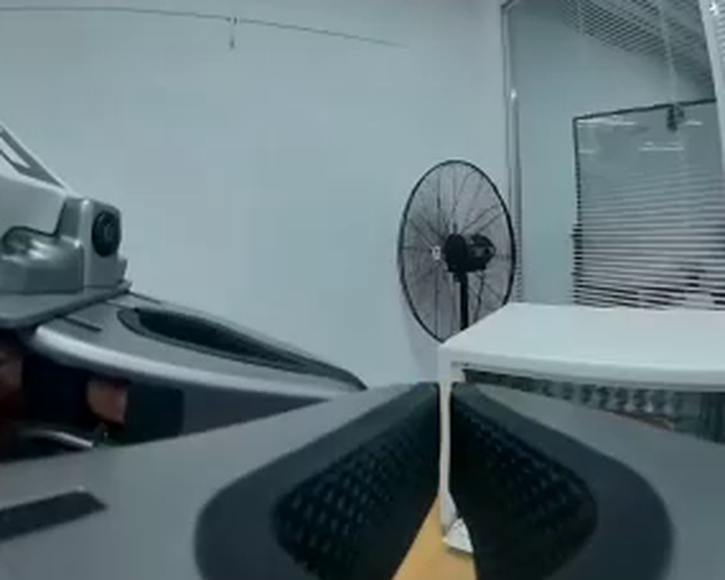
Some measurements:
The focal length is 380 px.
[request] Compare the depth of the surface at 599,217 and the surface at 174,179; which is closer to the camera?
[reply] The surface at 599,217
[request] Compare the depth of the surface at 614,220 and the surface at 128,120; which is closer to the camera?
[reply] The surface at 614,220
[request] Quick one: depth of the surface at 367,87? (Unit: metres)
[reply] 1.70 metres
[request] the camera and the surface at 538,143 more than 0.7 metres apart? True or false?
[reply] True
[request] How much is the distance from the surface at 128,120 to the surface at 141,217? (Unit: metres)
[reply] 0.42 metres
